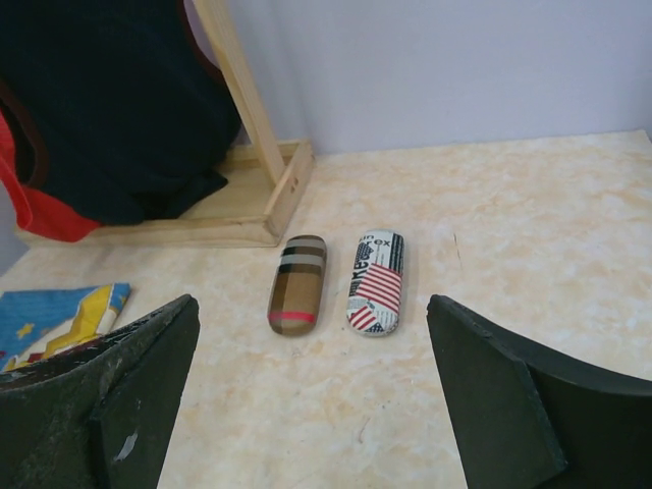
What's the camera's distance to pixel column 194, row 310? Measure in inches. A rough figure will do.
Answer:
Around 6 inches.
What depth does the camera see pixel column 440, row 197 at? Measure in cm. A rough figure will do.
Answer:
I'd estimate 61 centimeters.
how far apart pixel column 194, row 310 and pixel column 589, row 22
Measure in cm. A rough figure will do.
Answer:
65 centimeters or so.
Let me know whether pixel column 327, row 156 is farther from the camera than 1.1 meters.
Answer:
No.
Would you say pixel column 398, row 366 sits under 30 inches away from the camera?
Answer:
Yes.
